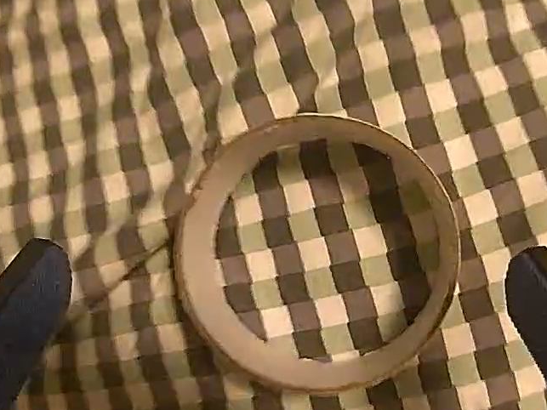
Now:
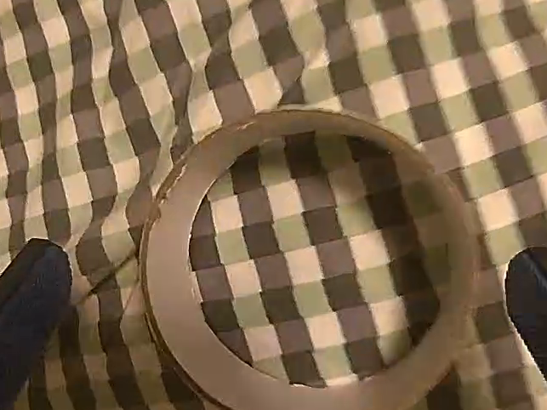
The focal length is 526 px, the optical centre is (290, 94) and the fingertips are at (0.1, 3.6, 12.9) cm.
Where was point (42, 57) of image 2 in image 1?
[85, 71]
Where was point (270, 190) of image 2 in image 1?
[286, 189]
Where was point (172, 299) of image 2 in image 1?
[200, 282]
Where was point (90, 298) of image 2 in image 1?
[122, 283]
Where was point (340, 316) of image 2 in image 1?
[344, 298]
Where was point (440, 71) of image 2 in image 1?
[433, 90]
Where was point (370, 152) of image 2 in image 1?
[372, 157]
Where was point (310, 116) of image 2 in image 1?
[324, 123]
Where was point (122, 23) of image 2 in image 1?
[159, 43]
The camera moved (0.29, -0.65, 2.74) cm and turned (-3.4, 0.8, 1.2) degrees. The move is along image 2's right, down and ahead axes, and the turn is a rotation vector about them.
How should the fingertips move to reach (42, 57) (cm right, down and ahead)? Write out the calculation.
Match in image 1: (85, 71)
Lens distortion: too large to triangulate
Depth ≈ 17.8 cm
Right of the camera ≈ -9.1 cm
Down from the camera ≈ -1.4 cm
Offset = (right, down, depth) - fingertips = (-9.1, -1.4, 17.8) - (0.1, 3.6, 12.9) = (-9.2, -5.0, 4.9) cm
If I closed now, would that point be between the fingertips? no
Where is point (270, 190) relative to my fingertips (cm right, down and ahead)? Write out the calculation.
Match in image 1: (286, 189)
Lens distortion: small
With the camera's turn undone = (286, 189) rotated by (3.4, -0.8, -1.2) degrees = (280, 157)
Parallax in y = 157 - 190 = -33 px
Pixels from centre = 157 - 94 = 63 px
Depth = (focal length × move down - pixels from centre × move ahead) / parallax = (526 × (-0.65) - 63 × 2.74) / (-33) = (-341.9 - 172.62) / (-33) = -514.52 / (-33) = 15.6 cm
Right of the camera = (x - centre x) × depth / focal length = (270 - 290) × 15.6 / 526 = -0.6 cm
Down from the camera = (y - centre y) × depth / focal length = (190 - 94) × 15.6 / 526 = 2.8 cm
Offset = (right, down, depth) - fingertips = (-0.6, 2.8, 15.6) - (0.1, 3.6, 12.9) = (-0.7, -0.8, 2.7) cm
If I closed now, would that point be between the fingertips? no
